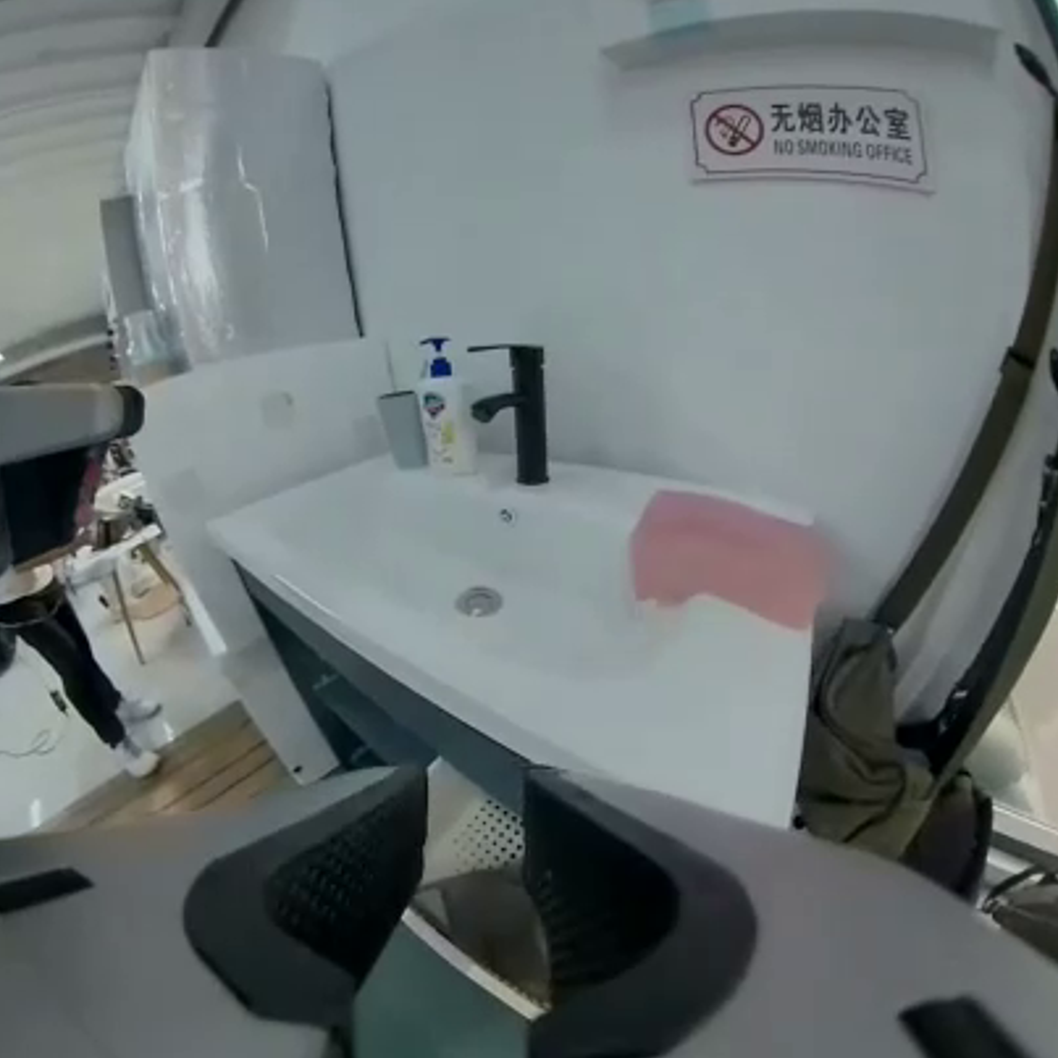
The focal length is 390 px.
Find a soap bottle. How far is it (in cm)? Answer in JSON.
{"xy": [452, 439], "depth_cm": 58.0}
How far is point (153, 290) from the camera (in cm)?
60.0
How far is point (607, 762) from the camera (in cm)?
18.0
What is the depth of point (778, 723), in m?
0.181
